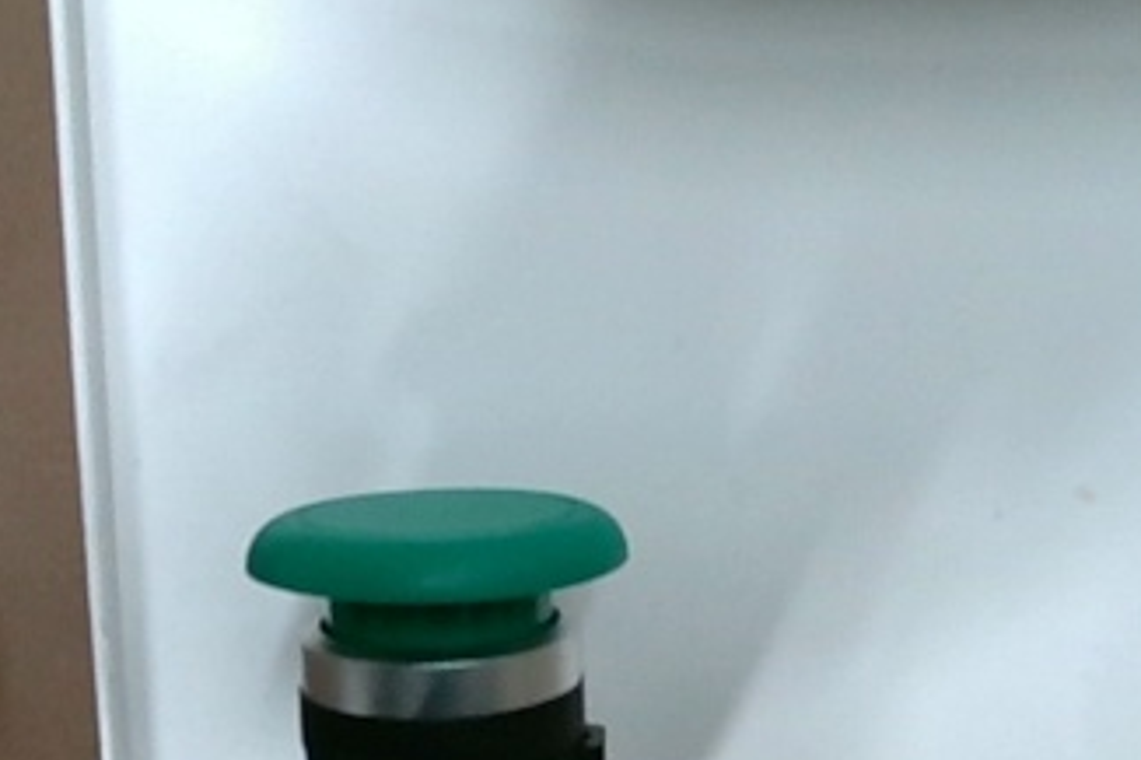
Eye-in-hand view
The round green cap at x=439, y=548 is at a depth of 12 centimetres.
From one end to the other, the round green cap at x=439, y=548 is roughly 3 centimetres.
